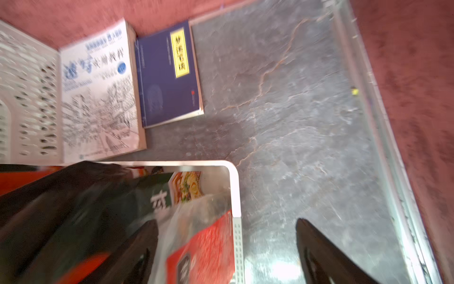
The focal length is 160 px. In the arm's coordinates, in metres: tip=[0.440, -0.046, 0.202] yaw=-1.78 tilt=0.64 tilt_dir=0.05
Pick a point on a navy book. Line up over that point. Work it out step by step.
Navy book: at (169, 86)
Where the gripper would land: (245, 187)
Error right in the picture ~ -0.145 m
Error up in the picture ~ 0.180 m
Picture right, in the arm's axes = (cos(yaw), sin(yaw)) = (cos(-1.78), sin(-1.78)) = (-0.208, -0.978)
Picture up, in the arm's axes = (-sin(yaw), cos(yaw)) = (0.978, -0.208)
Move = error right * picture right + error up * picture up = -0.145 * (-0.208, -0.978) + 0.180 * (0.978, -0.208) = (0.206, 0.104) m
Target = tip + move = (0.440, -0.046) + (0.206, 0.104) = (0.646, 0.058) m
Distance to move = sqrt(0.206**2 + 0.104**2) = 0.231 m
Lined up before the move (within 0.02 m)? 0.231 >= 0.02, so no
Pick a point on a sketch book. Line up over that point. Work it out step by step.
Sketch book: at (70, 109)
Where the gripper would land: (245, 187)
Error right in the picture ~ -0.382 m
Error up in the picture ~ 0.147 m
Picture right, in the arm's axes = (cos(yaw), sin(yaw)) = (cos(-1.78), sin(-1.78)) = (-0.208, -0.978)
Picture up, in the arm's axes = (-sin(yaw), cos(yaw)) = (0.978, -0.208)
Move = error right * picture right + error up * picture up = -0.382 * (-0.208, -0.978) + 0.147 * (0.978, -0.208) = (0.223, 0.343) m
Target = tip + move = (0.440, -0.046) + (0.223, 0.343) = (0.663, 0.297) m
Distance to move = sqrt(0.223**2 + 0.343**2) = 0.409 m
Lined up before the move (within 0.02 m)? 0.409 >= 0.02, so no
